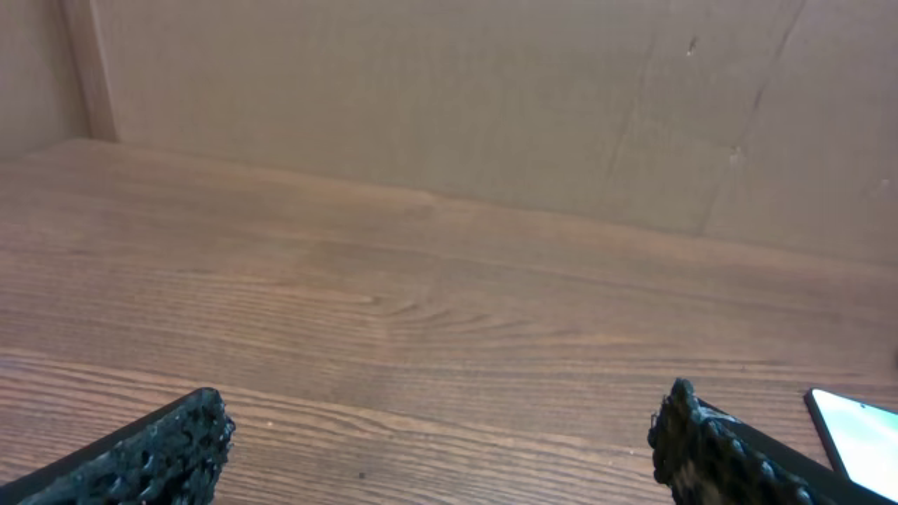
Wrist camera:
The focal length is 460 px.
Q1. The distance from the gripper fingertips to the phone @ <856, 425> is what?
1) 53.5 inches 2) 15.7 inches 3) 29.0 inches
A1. 2) 15.7 inches

